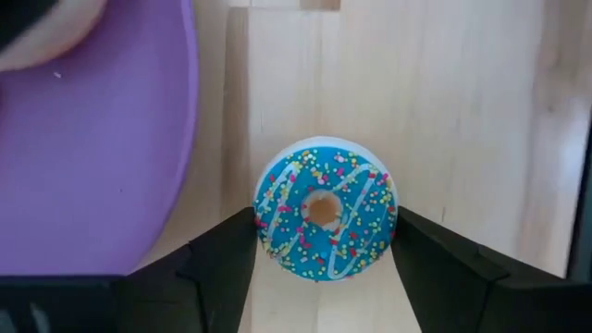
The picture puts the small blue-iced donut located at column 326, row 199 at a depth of nine centimetres.
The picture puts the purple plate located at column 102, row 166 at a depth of eleven centimetres.
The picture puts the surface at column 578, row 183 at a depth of eleven centimetres.
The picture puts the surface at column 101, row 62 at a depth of eleven centimetres.
